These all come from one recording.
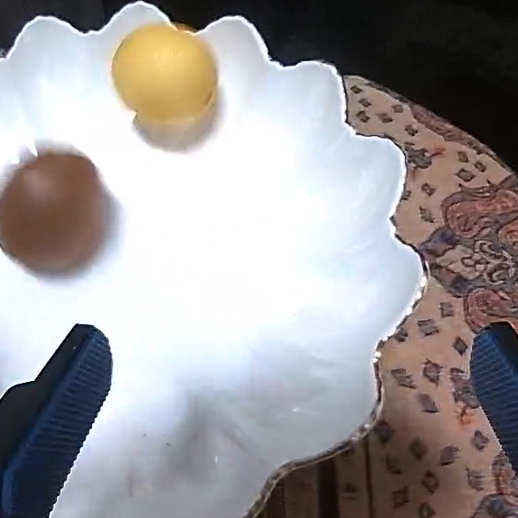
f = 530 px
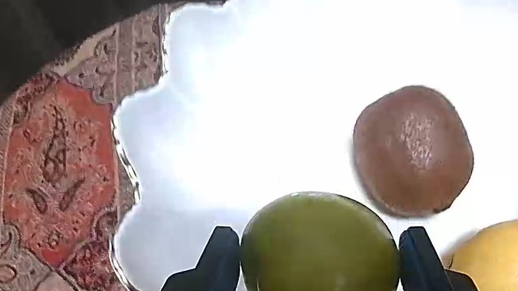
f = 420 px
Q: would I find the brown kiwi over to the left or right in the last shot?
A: right
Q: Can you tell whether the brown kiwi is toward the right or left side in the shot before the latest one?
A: left
